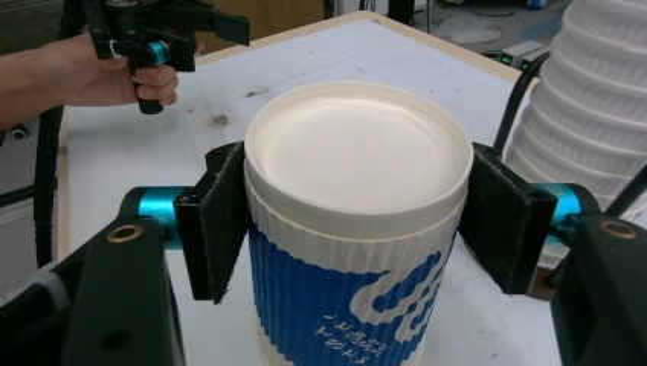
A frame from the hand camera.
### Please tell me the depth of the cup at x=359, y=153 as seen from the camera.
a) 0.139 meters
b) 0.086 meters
b

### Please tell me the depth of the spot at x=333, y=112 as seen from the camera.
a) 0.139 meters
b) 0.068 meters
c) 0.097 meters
c

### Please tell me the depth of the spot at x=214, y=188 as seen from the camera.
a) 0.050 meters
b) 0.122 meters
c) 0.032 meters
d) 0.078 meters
d

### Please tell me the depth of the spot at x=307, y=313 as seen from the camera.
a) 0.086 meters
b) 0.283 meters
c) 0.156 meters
a

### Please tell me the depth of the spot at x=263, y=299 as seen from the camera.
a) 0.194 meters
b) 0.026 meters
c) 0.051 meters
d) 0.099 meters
d

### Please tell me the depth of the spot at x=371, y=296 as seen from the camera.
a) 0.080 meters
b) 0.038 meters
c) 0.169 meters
a

